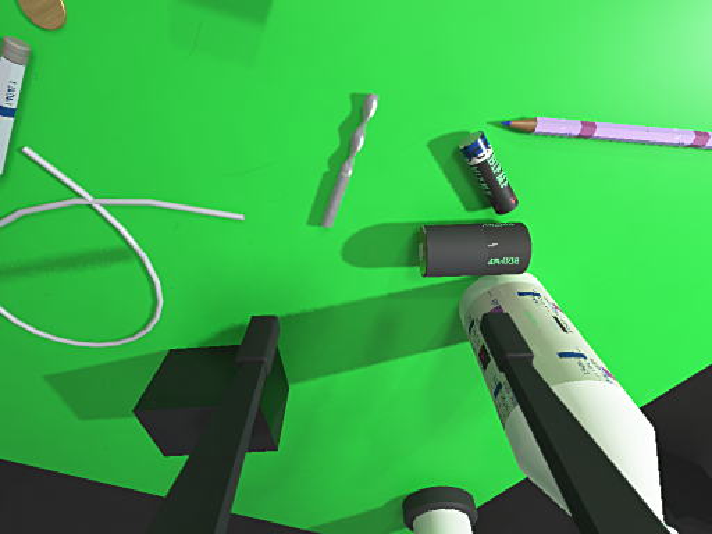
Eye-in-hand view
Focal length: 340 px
I'd like the distance from the camera to the battery at (474,249).
A) 5.6 cm
B) 20.0 cm
C) 2.9 cm
D) 10.6 cm
B
Could you check which is nearer to the camera, the block at (198,395) or the coin at (46,13)?
A) the coin
B) the block
A
Can you tell how far the bottle at (566,378) is from the camera?
A) 28.8 cm
B) 9.5 cm
C) 16.5 cm
D) 50.1 cm
C
Depth to the pencil at (613,132), please.
A) 13.0 cm
B) 18.7 cm
B
In terms of distance from the camera, does the surface at (694,84) exceed the surface at (0,424)?
A) No
B) Yes
A
